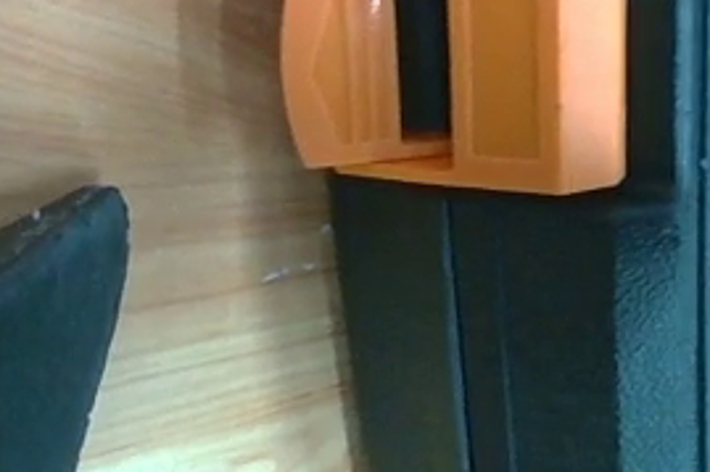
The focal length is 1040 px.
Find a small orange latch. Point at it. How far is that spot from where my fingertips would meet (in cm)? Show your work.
Where the fingertips would meet: at (412, 227), depth ≈ 14.9 cm
Small orange latch: at (534, 9), depth ≈ 14.7 cm
Ahead = object depth - fingertip depth = 14.7 - 14.9 = -0.2 cm
Right of the fingertips ≈ 1.7 cm
Down from the fingertips ≈ -3.1 cm
Straight-line distance = √(ahead² + right² + down²) = √((-0.2)² + 1.7² + (-3.1)²) = 3.5 cm
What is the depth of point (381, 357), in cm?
18.8
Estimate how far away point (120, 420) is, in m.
0.16
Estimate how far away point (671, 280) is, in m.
0.16
